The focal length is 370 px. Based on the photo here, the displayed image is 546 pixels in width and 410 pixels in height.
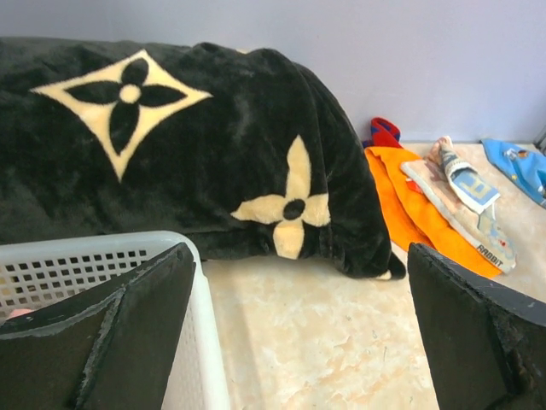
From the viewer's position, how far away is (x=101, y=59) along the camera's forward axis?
395 millimetres

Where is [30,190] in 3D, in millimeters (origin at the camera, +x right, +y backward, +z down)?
(-214, -339, -13)

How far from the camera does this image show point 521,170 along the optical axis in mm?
716

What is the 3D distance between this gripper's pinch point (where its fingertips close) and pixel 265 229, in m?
0.288

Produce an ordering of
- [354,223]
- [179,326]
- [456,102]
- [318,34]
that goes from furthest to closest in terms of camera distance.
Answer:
[456,102]
[318,34]
[354,223]
[179,326]

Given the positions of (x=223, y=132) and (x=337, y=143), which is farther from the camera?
(x=337, y=143)

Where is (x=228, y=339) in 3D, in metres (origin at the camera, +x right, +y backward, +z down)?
(-0.051, -0.425, 0.154)

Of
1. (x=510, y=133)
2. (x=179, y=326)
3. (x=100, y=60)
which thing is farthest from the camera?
(x=510, y=133)

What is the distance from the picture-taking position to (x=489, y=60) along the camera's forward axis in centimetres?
69.6

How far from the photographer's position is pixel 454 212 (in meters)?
0.552

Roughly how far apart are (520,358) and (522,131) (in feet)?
3.263

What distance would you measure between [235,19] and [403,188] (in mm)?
378

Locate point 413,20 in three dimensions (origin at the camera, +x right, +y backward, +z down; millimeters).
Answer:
(241, -612, -317)

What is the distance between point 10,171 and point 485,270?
23.73 inches

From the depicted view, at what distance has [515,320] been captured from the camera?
73mm

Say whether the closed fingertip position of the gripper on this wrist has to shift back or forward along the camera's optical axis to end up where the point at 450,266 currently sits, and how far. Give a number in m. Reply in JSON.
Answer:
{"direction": "back", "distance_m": 0.038}

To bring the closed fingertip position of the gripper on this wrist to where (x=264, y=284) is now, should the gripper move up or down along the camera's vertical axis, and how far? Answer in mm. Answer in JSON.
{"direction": "down", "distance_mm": 83}

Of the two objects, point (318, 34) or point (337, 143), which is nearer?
point (337, 143)

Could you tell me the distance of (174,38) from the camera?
1.871 ft

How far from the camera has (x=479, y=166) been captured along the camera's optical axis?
74.7 centimetres

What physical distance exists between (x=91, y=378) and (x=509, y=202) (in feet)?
2.551

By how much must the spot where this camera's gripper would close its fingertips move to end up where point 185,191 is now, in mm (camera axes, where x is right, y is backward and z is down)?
(-98, -230, -33)

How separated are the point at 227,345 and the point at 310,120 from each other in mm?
273

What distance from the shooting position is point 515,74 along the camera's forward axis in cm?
73.3

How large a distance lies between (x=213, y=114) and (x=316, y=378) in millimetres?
309

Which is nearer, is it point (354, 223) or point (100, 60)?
point (100, 60)

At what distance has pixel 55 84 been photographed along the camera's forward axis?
0.357 m
